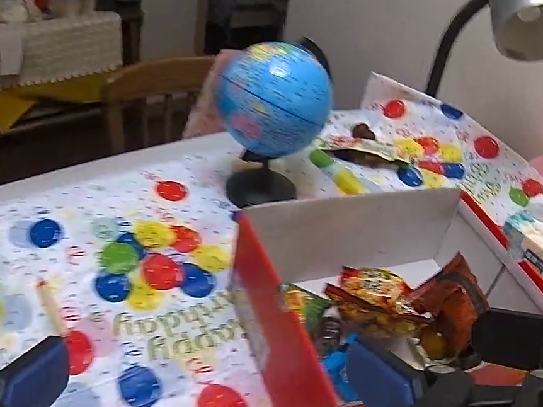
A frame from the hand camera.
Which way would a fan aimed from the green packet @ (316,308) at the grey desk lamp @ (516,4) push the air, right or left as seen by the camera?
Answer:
right
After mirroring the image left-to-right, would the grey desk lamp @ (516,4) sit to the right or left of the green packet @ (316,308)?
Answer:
left
